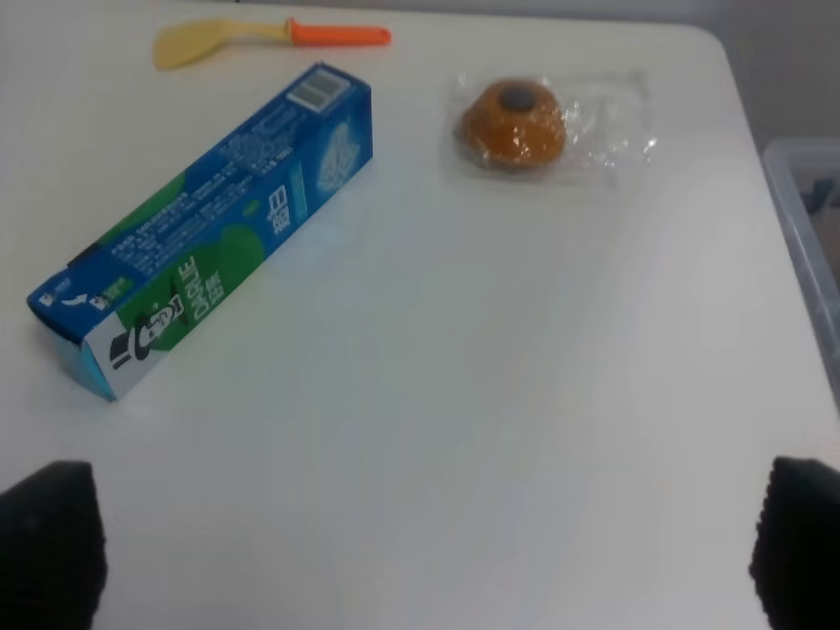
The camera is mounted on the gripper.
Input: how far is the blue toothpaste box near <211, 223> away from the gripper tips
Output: 34 cm
